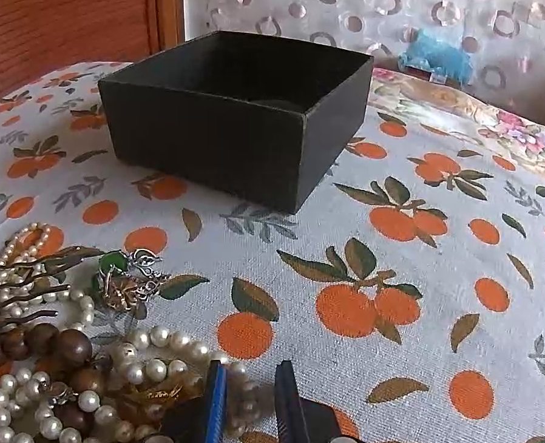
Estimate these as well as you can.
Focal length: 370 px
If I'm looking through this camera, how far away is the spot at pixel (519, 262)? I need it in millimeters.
176 millimeters
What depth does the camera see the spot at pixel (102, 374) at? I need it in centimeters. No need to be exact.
11 centimeters
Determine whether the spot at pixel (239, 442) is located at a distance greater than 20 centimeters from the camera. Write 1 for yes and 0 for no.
0
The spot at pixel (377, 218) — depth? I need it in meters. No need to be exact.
0.19 meters
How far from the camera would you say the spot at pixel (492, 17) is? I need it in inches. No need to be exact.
58 inches
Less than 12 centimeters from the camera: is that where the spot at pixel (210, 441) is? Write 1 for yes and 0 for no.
1
